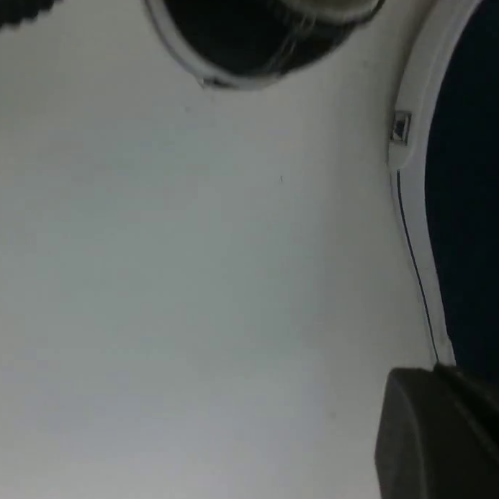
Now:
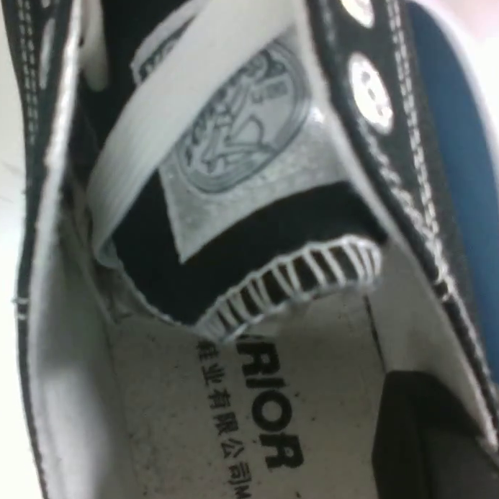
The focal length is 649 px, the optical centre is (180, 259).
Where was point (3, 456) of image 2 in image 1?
[205, 344]
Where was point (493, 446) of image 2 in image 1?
on the gripper
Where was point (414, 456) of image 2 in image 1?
on the gripper
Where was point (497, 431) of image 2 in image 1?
on the gripper
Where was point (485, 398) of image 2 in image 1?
on the gripper
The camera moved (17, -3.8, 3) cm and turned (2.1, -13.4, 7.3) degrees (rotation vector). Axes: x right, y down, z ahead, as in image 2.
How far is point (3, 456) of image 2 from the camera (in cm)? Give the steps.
Same point in image 1: (205, 344)
Lens distortion: small
Without the rotation = (205, 344) rotated by (-2.1, 13.4, -7.3) degrees = (374, 358)
Shift in x = 374 − 3 = 371 px
Pixels from centre = 374 − 180 = 194 px
Depth = (focal length × move right − pixels from centre × move ahead) ÷ shift = (649 × 17 − 194 × 3) ÷ 371 = (11033 − 582) ÷ 371 = 10451 ÷ 371 = 28.2 cm
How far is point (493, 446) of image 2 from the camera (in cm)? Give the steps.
Same point in image 1: it moves with the camera, so can't triangulate
Depth ≈ 9.1 cm
